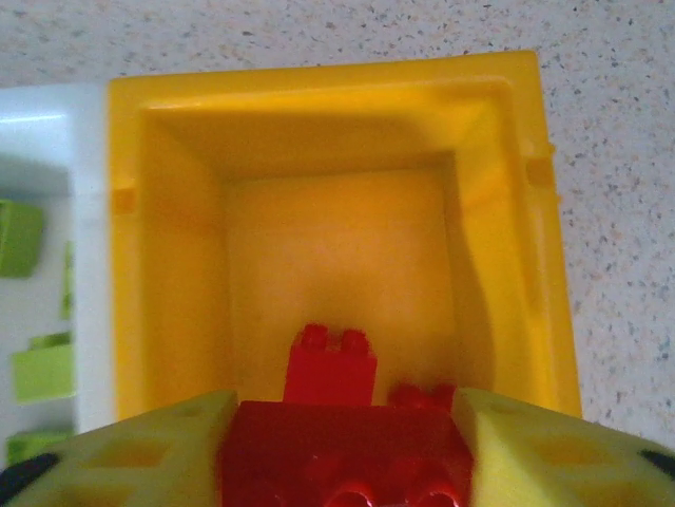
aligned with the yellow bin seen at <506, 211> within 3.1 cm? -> No.
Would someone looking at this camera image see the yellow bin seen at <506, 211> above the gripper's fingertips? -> Yes.
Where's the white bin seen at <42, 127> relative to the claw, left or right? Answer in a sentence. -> To center on the white bin seen at <42, 127>, the arm must translate left.
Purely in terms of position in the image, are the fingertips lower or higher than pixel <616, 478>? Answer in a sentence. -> In the image, the fingertips appear higher than pixel <616, 478>.
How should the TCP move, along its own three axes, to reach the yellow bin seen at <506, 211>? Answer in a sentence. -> The gripper should go 4.7 cm right, 3.1 cm up and 4.5 cm forward.
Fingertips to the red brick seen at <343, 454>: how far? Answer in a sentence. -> Measured from the fingertips, the red brick seen at <343, 454> is 2.0 cm away.
